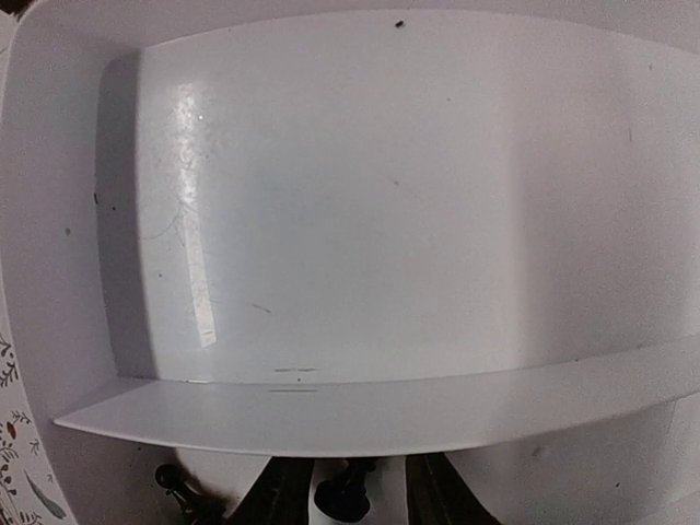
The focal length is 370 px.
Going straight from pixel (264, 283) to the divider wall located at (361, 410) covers 4 cm.
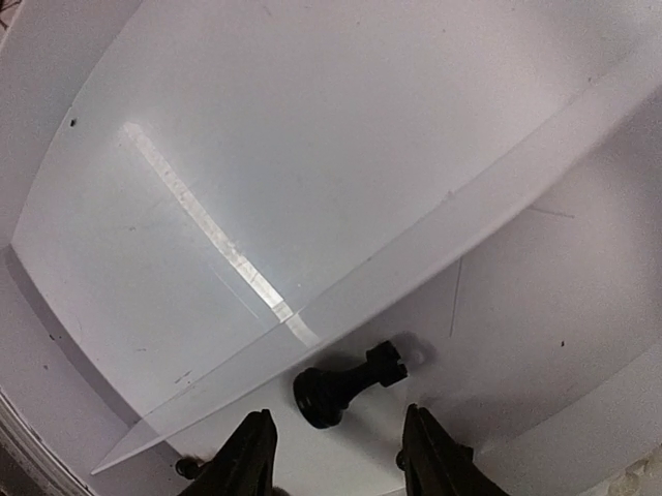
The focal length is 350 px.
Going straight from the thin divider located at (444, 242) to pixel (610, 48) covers 7 cm.
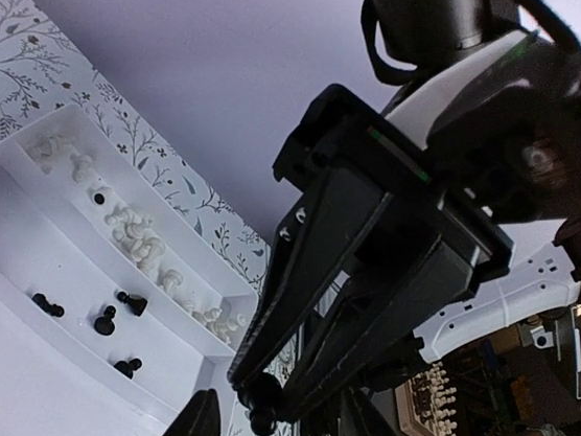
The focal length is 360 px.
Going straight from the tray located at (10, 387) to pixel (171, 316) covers 15 cm.
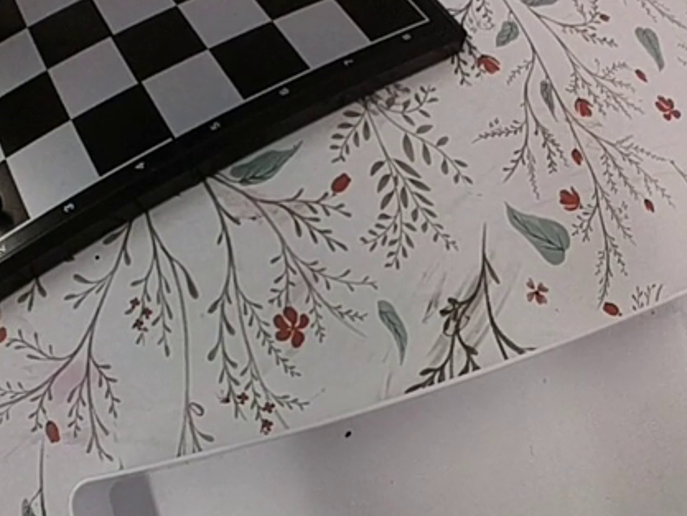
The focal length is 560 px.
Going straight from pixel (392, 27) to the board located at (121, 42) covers 12 cm.
